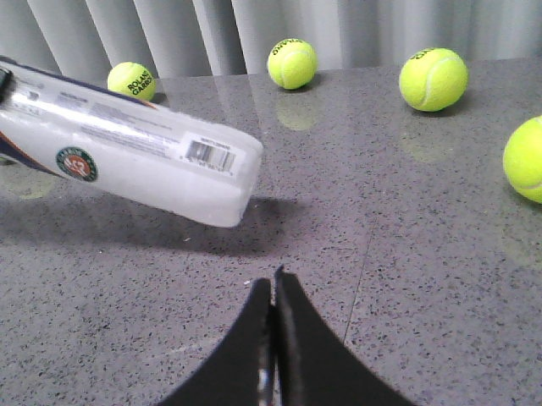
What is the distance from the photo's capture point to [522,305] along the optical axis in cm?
25.0

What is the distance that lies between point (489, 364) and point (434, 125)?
273 mm

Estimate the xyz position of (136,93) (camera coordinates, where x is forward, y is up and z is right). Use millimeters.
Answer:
(609, 145, -191)

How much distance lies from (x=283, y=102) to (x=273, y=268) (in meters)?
0.306

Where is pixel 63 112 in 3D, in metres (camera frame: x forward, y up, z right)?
(0.287, 0.056, -0.139)

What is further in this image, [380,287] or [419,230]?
[419,230]

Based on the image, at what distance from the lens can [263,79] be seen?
2.121ft

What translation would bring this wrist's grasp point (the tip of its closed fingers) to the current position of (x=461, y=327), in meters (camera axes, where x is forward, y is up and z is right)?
(0.129, -0.047, 0.110)

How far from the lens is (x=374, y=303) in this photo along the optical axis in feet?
0.888

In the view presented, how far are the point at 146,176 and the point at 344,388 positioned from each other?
0.244 m

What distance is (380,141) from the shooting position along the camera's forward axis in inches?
17.02

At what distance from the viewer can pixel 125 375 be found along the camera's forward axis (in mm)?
262

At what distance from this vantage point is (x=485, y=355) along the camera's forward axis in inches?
9.04

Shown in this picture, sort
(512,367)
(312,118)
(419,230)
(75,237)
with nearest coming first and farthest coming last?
(512,367), (419,230), (75,237), (312,118)

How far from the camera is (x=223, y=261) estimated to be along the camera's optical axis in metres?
0.329

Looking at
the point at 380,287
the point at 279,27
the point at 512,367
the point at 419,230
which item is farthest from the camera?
the point at 279,27

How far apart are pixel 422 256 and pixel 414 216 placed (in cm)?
4.4

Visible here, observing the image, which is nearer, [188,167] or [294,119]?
[188,167]

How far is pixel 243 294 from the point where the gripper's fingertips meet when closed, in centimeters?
18.6

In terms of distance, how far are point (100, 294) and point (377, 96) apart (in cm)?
38.7

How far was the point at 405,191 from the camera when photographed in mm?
357

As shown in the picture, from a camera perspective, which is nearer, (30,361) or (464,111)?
(30,361)

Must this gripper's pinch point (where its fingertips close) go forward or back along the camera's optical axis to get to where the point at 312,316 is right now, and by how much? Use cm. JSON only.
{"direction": "back", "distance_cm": 2.7}

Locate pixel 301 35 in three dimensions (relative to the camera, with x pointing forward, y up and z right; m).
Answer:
(0.645, 0.243, 0.051)

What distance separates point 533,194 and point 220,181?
0.221m

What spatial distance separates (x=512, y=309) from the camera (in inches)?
9.82

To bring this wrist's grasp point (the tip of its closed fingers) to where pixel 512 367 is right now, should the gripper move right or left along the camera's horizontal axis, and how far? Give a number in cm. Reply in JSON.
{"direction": "right", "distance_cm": 12.6}
